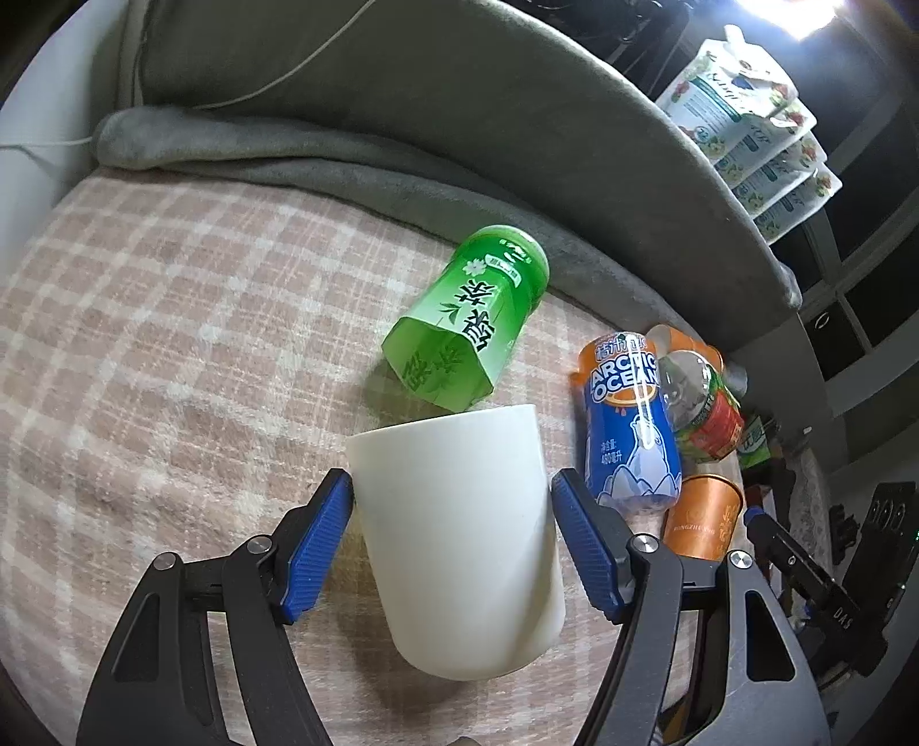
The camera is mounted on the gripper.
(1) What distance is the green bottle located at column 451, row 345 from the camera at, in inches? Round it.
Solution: 6 inches
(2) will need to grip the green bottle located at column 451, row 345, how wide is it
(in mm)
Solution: 53 millimetres
